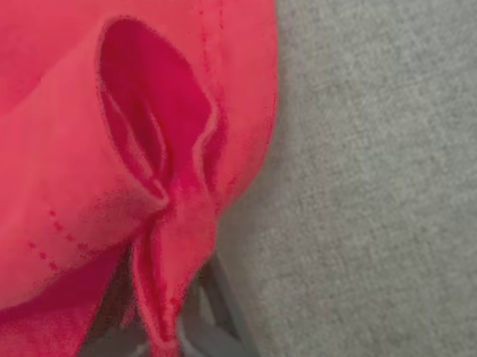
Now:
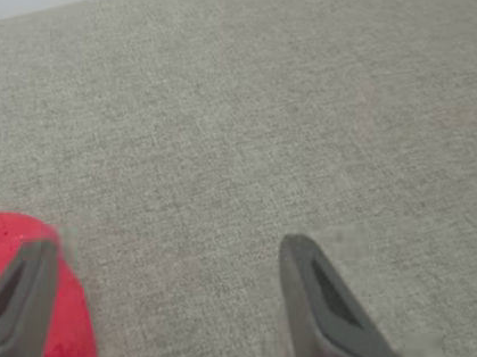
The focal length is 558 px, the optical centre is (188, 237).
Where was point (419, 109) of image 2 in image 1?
out of view
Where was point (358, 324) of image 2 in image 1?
on the gripper
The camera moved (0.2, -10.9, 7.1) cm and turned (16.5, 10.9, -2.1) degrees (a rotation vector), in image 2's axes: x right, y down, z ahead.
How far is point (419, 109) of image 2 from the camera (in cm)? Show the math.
In image 1: out of view, so can't triangulate
Estimated depth ~ 18.3 cm
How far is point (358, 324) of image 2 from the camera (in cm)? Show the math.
In image 1: it moves with the camera, so can't triangulate
Estimated depth ~ 8.7 cm
